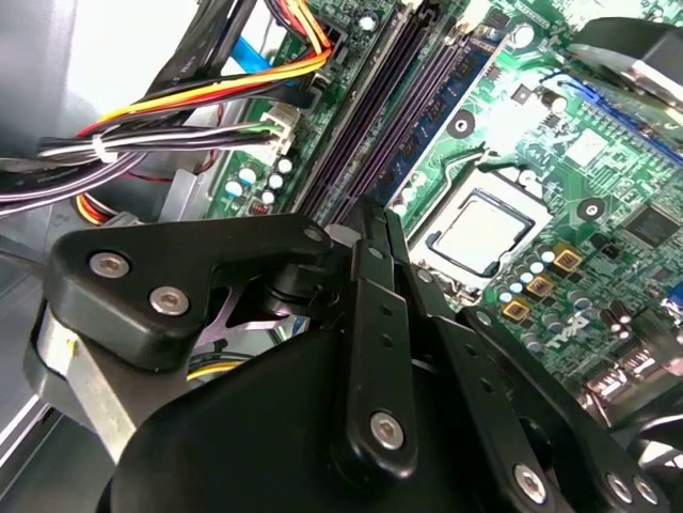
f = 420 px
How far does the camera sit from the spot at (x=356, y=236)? Approx. 0.144 m
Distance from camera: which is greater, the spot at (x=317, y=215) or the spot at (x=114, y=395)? The spot at (x=317, y=215)
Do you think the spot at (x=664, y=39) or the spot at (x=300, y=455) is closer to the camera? The spot at (x=300, y=455)
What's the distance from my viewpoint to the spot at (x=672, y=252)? Approx. 0.203 m
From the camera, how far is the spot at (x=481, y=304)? Approx. 0.226 m
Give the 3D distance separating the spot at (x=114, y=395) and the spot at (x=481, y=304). Approx. 0.195 m
